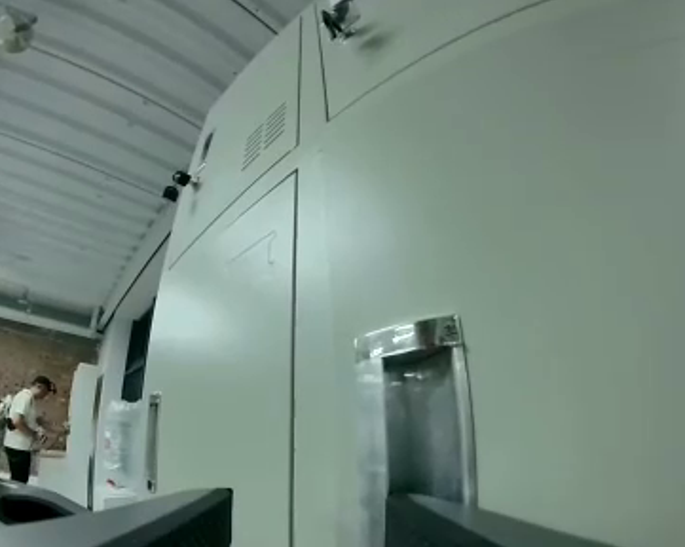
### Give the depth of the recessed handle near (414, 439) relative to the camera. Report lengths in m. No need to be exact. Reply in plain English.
It's 0.1 meters away.

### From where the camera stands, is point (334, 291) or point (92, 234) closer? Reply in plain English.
Point (334, 291) is the nearer one.

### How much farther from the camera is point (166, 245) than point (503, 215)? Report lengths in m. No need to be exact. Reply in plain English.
It's 2.2 meters farther away.

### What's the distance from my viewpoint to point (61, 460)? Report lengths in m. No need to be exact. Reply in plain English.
Roughly 2.0 meters from the viewpoint.

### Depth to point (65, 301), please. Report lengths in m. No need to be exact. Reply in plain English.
Estimated at 3.1 meters.

